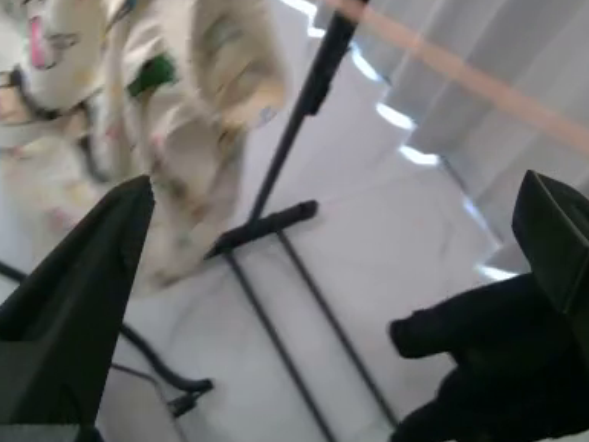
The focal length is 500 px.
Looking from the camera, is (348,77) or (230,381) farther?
(348,77)

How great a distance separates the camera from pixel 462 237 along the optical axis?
1400 millimetres

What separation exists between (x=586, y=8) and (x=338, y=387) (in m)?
0.977

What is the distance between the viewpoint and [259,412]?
1.022m

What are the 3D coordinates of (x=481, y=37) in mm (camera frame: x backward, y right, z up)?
(-1199, 461, 454)

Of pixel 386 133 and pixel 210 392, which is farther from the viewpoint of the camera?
pixel 386 133

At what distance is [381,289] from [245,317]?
0.355 meters

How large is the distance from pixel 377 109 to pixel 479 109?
0.329m

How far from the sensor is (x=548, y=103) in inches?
46.65

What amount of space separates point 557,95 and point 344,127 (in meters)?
0.579

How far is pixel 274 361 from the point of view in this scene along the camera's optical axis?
3.545ft

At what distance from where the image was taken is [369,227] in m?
1.332

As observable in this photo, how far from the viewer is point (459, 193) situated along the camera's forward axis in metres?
1.479

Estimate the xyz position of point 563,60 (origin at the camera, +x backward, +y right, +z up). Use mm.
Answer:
(-1119, 622, 372)

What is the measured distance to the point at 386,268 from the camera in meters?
1.282

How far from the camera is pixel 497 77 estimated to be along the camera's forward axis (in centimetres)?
126.4

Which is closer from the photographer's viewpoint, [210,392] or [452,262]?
[210,392]

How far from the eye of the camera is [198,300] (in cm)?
110.4

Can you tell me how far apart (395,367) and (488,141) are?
678mm

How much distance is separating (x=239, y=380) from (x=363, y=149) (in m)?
0.760

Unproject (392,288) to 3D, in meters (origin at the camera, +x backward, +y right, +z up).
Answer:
(-1.257, 0.246, -0.168)
